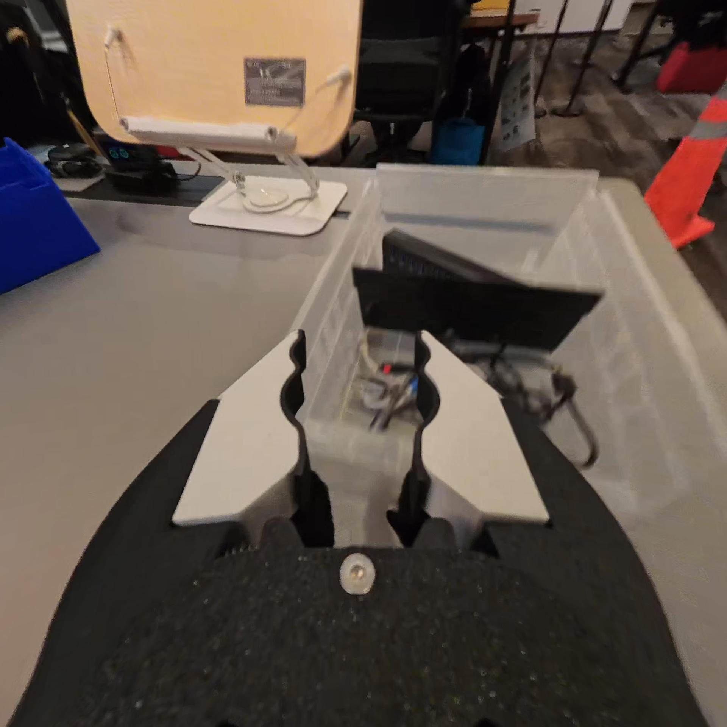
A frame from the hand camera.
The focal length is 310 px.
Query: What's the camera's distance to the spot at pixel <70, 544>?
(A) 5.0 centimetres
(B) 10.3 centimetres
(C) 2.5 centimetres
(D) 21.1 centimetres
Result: D
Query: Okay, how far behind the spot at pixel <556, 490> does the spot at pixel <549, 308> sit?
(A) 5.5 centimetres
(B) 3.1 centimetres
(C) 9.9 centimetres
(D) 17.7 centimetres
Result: D
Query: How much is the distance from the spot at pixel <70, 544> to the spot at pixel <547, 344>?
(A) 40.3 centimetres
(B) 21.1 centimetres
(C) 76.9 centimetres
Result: A
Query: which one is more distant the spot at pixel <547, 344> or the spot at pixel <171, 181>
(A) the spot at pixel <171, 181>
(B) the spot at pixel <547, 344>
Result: A
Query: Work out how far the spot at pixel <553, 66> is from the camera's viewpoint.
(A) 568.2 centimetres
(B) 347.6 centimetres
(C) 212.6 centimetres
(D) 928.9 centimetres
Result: B
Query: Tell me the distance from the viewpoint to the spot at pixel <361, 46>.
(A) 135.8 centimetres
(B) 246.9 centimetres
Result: A
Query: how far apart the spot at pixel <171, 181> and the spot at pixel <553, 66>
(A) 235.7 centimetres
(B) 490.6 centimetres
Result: B
